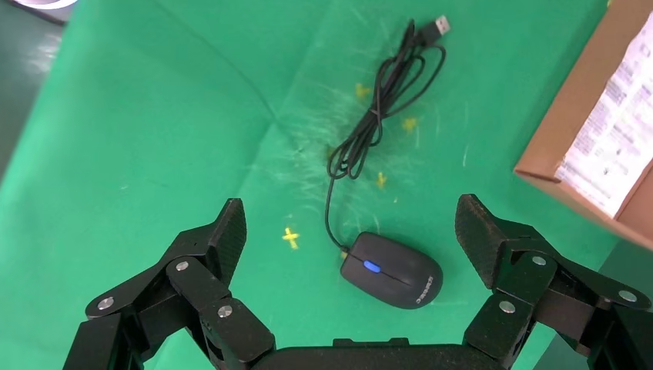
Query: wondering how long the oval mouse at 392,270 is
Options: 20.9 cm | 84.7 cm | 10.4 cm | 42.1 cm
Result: 10.4 cm
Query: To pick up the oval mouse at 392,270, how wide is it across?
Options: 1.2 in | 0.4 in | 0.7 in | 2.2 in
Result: 2.2 in
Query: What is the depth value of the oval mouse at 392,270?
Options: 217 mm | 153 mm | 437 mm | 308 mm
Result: 308 mm
